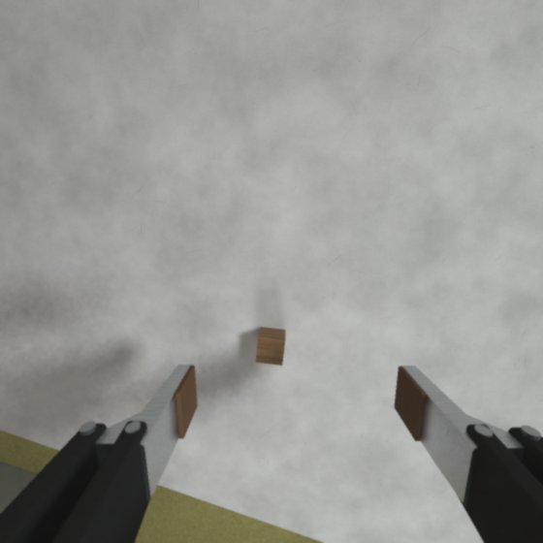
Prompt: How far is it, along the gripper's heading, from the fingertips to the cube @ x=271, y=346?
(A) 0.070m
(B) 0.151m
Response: (A) 0.070m

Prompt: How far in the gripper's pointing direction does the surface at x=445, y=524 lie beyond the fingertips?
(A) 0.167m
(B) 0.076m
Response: (B) 0.076m

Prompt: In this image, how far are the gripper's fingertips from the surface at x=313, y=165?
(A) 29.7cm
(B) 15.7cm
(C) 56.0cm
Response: (B) 15.7cm

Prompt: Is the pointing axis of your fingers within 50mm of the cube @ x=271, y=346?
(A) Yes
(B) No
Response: (A) Yes

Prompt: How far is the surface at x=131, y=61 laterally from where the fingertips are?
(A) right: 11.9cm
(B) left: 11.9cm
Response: (B) left: 11.9cm

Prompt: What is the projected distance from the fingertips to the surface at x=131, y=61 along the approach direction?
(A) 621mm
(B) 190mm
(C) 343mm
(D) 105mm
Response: (D) 105mm

